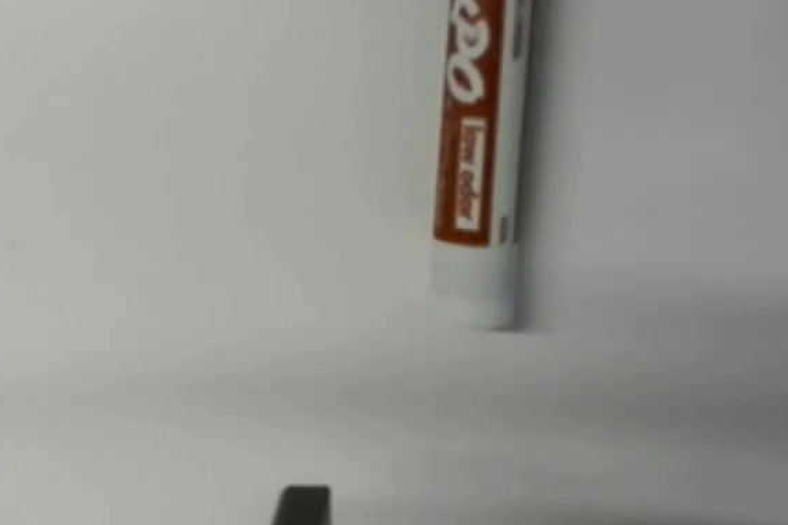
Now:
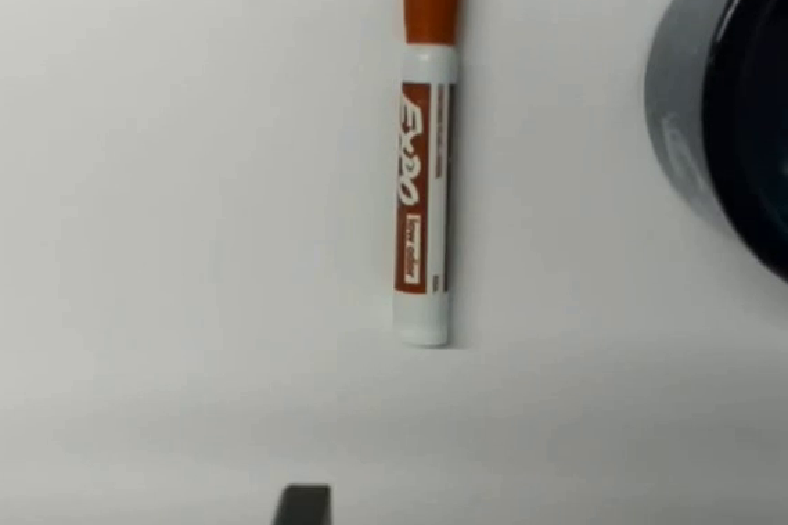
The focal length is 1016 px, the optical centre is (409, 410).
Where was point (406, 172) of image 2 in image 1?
[464, 48]
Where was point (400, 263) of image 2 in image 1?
[448, 197]
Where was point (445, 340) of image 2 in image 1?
[511, 319]
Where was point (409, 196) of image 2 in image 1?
[467, 87]
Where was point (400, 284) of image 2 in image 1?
[447, 231]
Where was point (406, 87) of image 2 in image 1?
out of view
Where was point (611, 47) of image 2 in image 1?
out of view
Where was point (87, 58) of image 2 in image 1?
out of view
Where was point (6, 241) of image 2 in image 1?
out of view
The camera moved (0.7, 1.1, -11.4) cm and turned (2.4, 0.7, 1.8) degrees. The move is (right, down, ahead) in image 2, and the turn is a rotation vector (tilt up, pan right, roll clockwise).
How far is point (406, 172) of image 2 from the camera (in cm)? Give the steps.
In image 1: (464, 48)
Lens distortion: small
Without the rotation = (464, 48) rotated by (-2.4, -0.7, -1.8) degrees = (440, 94)
Disparity in y = 94 - 172 = -78 px
Pixels from centre = 94 - 410 = -316 px
Depth = (focal length * move down - pixels from centre * move ahead) / disparity = (1016 * 1.1 - (-316) * (-11.4)) / (-78) = (1117.6 - 3602.4) / (-78) = -2484.8 / (-78) = 31.9 cm
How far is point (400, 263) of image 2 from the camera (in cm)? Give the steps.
In image 1: (448, 197)
Lens distortion: small
Without the rotation = (448, 197) rotated by (-2.4, -0.7, -1.8) degrees = (429, 240)
Disparity in x = 429 - 400 = 29 px
Pixels from centre = 429 - 409 = 20 px
Depth = (focal length * move right - pixels from centre * move ahead) / disparity = (1016 * 0.7 - 20 * (-11.4)) / 29 = (711.2 - (-228)) / 29 = 939.2 / 29 = 32.4 cm
